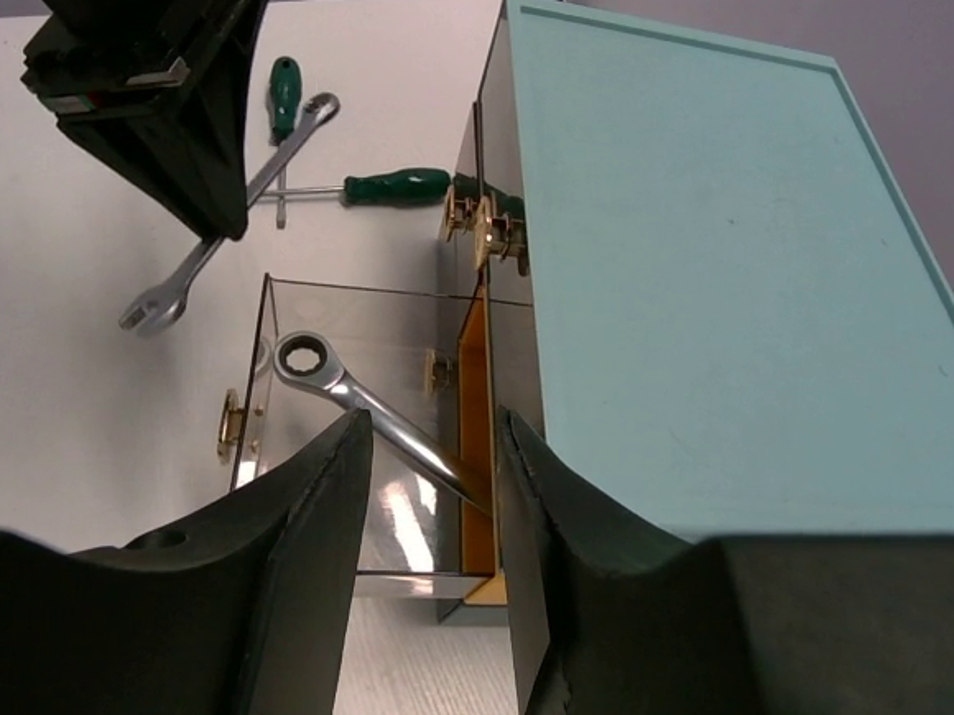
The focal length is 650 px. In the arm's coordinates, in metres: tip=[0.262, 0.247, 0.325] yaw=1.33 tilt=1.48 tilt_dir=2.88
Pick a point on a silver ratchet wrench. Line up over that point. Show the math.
Silver ratchet wrench: pixel (403, 441)
Going straight down, the gripper lands at: (388, 532)
Offset right in the picture ≈ 0.019 m
Offset up in the picture ≈ 0.097 m
Picture right, in the arm's axes = (cos(yaw), sin(yaw)) = (cos(1.33), sin(1.33)) = (0.238, 0.971)
Picture up, in the arm's axes = (-sin(yaw), cos(yaw)) = (-0.971, 0.238)
Move = offset right * picture right + offset up * picture up = 0.019 * (0.238, 0.971) + 0.097 * (-0.971, 0.238) = (-0.090, 0.042) m
Target = tip + move = (0.262, 0.247) + (-0.090, 0.042) = (0.172, 0.289) m
Distance to move = sqrt((-0.090)^2 + 0.042^2) = 0.099 m
Lined up before moving (within 0.02 m)? 0.099 >= 0.02, so no
